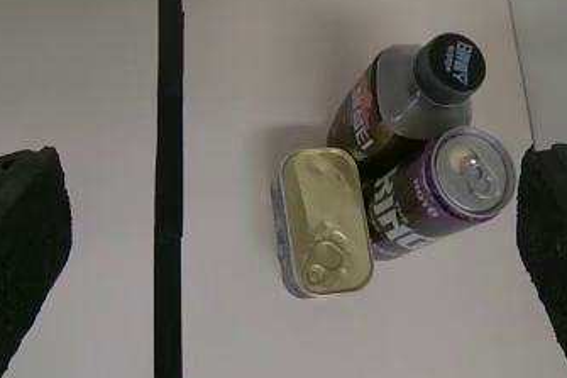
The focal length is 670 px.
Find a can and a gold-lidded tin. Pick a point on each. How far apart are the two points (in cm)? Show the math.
Can: pixel (459, 182), depth ≈ 37.8 cm
Gold-lidded tin: pixel (319, 216), depth ≈ 45.1 cm
Difference across the image ≈ 8.7 cm
Depth difference = 45.1 − 37.8 = 7.3 cm
Distance = √(difference across the image² + depth difference²) = √(8.7² + 7.3²) = 11.4 cm
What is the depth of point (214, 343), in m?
0.448
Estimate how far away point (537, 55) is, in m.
0.592
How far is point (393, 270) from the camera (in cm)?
50.5
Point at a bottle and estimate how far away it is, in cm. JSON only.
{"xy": [413, 90], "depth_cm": 40.3}
